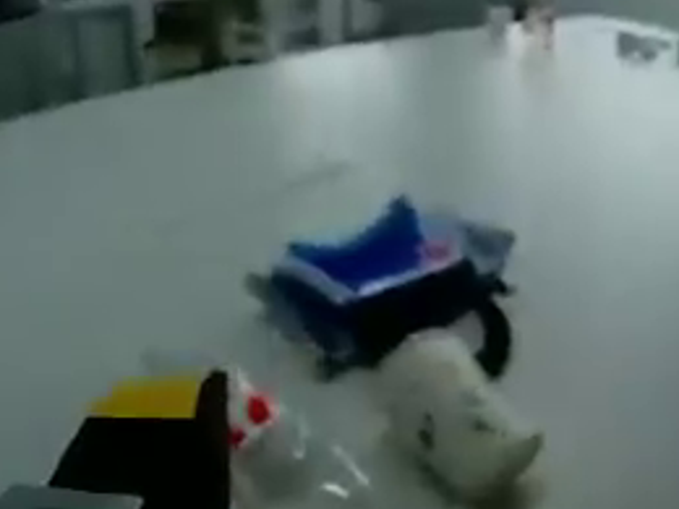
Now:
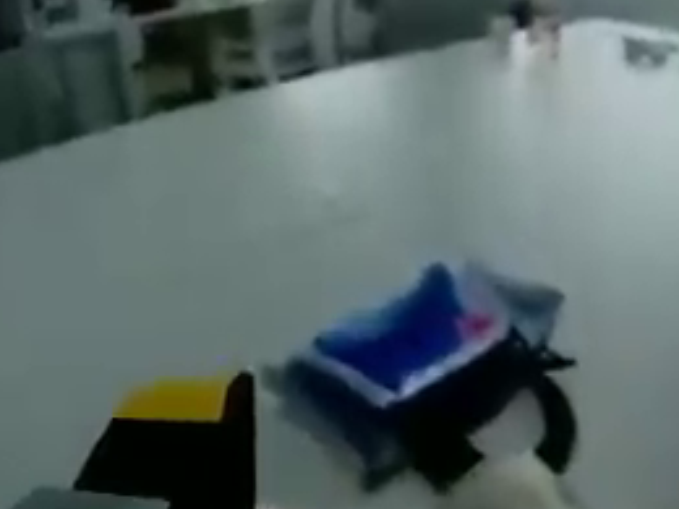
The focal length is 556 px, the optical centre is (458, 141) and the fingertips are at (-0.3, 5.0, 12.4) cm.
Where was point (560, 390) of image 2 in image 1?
[502, 313]
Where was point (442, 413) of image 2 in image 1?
[392, 316]
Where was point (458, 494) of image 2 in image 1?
[389, 366]
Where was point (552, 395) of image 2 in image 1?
[494, 316]
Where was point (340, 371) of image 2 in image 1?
[307, 271]
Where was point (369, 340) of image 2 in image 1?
[334, 249]
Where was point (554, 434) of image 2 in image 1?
[492, 346]
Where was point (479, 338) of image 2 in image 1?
[435, 261]
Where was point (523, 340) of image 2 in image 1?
[474, 269]
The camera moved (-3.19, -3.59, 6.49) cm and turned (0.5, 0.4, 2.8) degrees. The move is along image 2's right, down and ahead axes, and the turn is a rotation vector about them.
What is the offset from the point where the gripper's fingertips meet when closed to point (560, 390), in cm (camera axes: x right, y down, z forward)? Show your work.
In image 1: (502, 313)
Lens distortion: too large to triangulate
Depth by eye ≈ 33.8 cm
Right of the camera ≈ 6.7 cm
Down from the camera ≈ 16.4 cm
From the fingertips = (right, down, depth) − fingertips = (6.7, 16.4, 33.8) − (-0.3, 5.0, 12.4) = (7.0, 11.4, 21.4) cm
Between the fingers? no
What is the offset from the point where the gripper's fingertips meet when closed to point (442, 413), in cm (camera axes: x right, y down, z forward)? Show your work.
In image 1: (392, 316)
Lens distortion: too large to triangulate
Depth by eye ≈ 31.8 cm
Right of the camera ≈ -1.0 cm
Down from the camera ≈ 17.0 cm
From the fingertips = (right, down, depth) − fingertips = (-1.0, 17.0, 31.8) − (-0.3, 5.0, 12.4) = (-0.7, 12.0, 19.4) cm
Between the fingers? no
